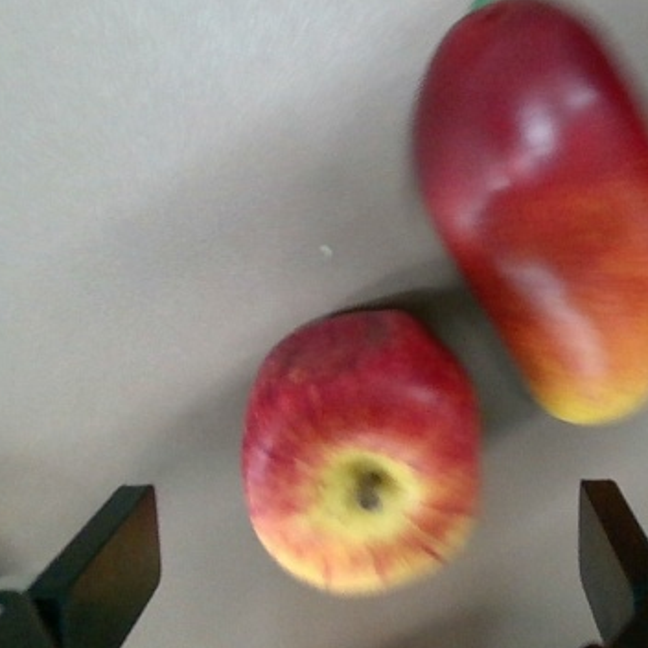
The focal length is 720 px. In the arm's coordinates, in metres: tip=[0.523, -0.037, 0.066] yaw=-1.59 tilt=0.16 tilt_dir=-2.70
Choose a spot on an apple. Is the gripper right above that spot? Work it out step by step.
Apple: pixel (361, 442)
Spot straight below the gripper: (372, 473)
Gap right in the image: about -0.003 m
Gap up in the image: about 0.009 m
Image right, in the arm's axes = (cos(yaw), sin(yaw)) = (cos(-1.59), sin(-1.59)) = (-0.019, -1.000)
Image up, in the arm's axes = (-sin(yaw), cos(yaw)) = (1.000, -0.019)
Move = gap right * image right + gap up * image up = -0.003 * (-0.019, -1.000) + 0.009 * (1.000, -0.019) = (0.009, 0.003) m
Goal = tip + move = (0.523, -0.037) + (0.009, 0.003) = (0.532, -0.034) m
Length of the move = sqrt(0.009^2 + 0.003^2) = 0.009 m
Lined up (within 0.02 m)? 0.009 < 0.02, so yes
